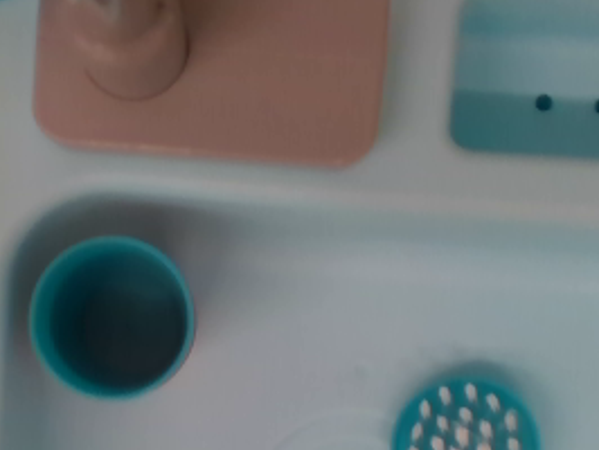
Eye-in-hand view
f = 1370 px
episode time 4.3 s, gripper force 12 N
<question>What's the camera depth reading for the teal cup at 111,320?</question>
<answer>around 39.5 cm</answer>
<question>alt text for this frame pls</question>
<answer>Top-down view of a pale sink basin holding a teal cup and a round teal brush with white bristles.</answer>
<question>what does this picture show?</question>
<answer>It shows a pale sink from above with a teal cup and a teal bristled brush inside, plus a pinkish-brown fixture and a teal tray along the rim.</answer>
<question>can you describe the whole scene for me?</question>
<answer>The camera looks down on a pale blue-white sink, possibly a toy one, with a round teal cup and a teal bristled brush in the basin. On the rim above there's a pinkish-brown panel with a cylindrical fixture on it, and a teal tray with small dark holes is partly in view at the upper right. The image is a bit blurry.</answer>
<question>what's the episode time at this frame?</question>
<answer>The episode time is 4.3 s.</answer>
